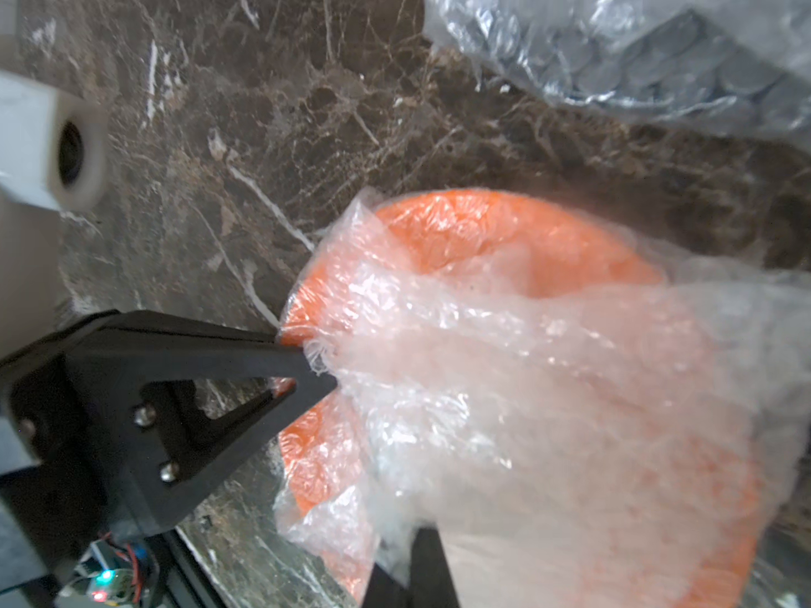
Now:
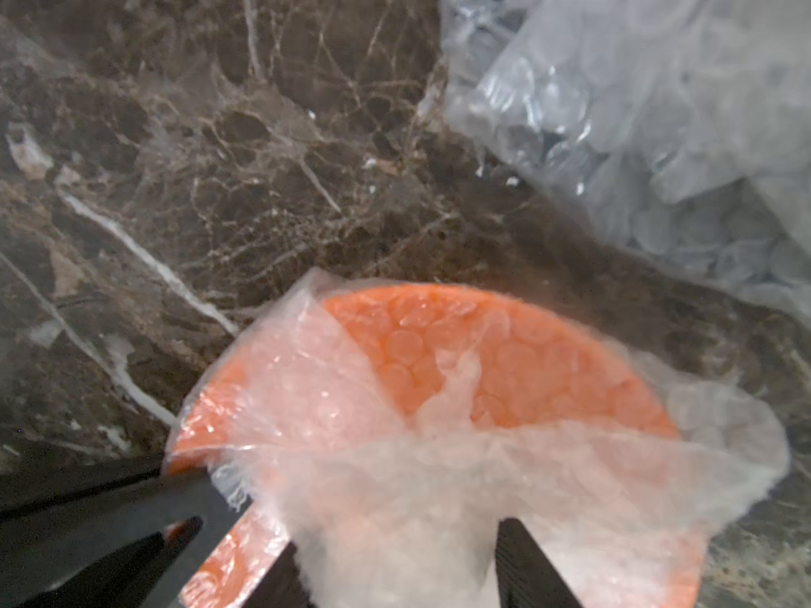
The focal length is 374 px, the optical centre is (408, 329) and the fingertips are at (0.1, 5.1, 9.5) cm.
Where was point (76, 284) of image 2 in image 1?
[231, 226]
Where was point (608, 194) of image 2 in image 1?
[547, 54]
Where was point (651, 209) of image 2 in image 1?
[602, 63]
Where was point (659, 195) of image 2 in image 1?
[606, 47]
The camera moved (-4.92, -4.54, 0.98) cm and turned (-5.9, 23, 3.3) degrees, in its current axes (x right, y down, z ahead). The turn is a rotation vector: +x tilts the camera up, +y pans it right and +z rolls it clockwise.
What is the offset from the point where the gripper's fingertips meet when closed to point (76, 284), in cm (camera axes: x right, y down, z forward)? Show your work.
Same point in image 1: (231, 226)
Lens distortion: small
Without the rotation = (231, 226) rotated by (5.9, -23, -3.3) degrees = (-38, 155)
Parallax in y = 155 − 284 = -129 px
Pixels from centre = 155 − 329 = -174 px
Depth = (focal length × move down − pixels from centre × move ahead) ÷ parallax = (374 × (-4.54) − (-174) × 0.98) ÷ (-129) = (-1697.96 − (-170.52)) ÷ (-129) = -1527.44 ÷ (-129) = 11.8 cm
Right of the camera = (x − centre x) × depth ÷ focal length = (76 − 408) × 11.8 ÷ 374 = -10.5 cm
Down from the camera = (y − centre y) × depth ÷ focal length = (284 − 329) × 11.8 ÷ 374 = -1.4 cm
From the fingertips = (right, down, depth) − fingertips = (-10.5, -1.4, 11.8) − (0.1, 5.1, 9.5) = (-10.6, -6.5, 2.3) cm
Is that point where the fingertips would close? no
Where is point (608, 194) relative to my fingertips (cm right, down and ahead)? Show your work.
Same point in image 1: (547, 54)
Lens distortion: small
Without the rotation = (547, 54) rotated by (5.9, -23, -3.3) degrees = (378, 5)
Parallax in x = 378 − 608 = -230 px
Pixels from centre = 378 − 408 = -30 px
Depth = (focal length × move right − pixels from centre × move ahead) ÷ parallax = (374 × (-4.92) − (-30) × 0.98) ÷ (-230) = (-1840.08 − (-29.4)) ÷ (-230) = -1810.68 ÷ (-230) = 7.9 cm
Right of the camera ≈ 4.2 cm
Down from the camera ≈ -2.6 cm
From the fingertips = (right, down, depth) − fingertips = (4.2, -2.6, 7.9) − (0.1, 5.1, 9.5) = (4.1, -7.7, -1.6) cm
Is that point where the fingertips would close? no
